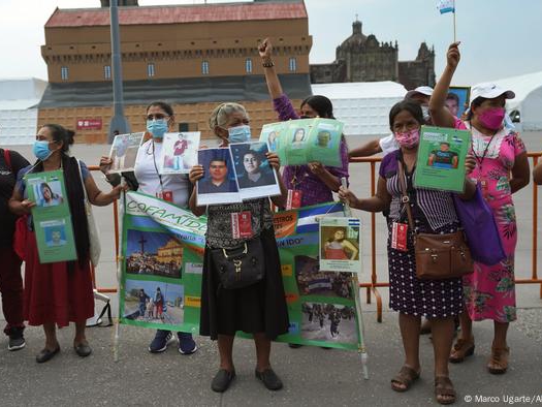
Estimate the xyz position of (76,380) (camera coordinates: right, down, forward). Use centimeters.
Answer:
(-137, 125, 370)

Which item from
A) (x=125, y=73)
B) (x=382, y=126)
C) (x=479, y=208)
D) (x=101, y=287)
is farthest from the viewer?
(x=125, y=73)

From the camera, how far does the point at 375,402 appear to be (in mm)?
3317

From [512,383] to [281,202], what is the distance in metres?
1.95

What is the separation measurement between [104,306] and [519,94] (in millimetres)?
49630

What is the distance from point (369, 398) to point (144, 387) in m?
1.51

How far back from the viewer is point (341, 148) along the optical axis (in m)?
3.80

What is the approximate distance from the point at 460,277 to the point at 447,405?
0.79m

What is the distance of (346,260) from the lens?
3.58 metres

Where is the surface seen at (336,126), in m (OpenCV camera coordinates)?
(0.46, -0.54, 3.74)

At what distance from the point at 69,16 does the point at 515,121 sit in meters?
46.1

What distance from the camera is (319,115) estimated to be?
13.4 ft

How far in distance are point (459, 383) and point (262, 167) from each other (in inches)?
76.7

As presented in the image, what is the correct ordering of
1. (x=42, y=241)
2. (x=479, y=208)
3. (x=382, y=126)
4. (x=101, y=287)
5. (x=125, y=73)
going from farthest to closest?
1. (x=125, y=73)
2. (x=382, y=126)
3. (x=101, y=287)
4. (x=42, y=241)
5. (x=479, y=208)

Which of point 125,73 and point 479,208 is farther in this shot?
point 125,73

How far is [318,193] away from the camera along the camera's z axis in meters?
4.10

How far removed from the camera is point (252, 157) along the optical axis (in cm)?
340

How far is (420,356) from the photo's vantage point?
399 centimetres

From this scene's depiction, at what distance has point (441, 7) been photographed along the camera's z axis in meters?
3.81

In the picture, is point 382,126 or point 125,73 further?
point 125,73

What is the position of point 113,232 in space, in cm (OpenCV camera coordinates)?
(-264, 49, 875)

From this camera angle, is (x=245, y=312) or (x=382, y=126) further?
(x=382, y=126)

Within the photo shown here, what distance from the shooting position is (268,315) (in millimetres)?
3485
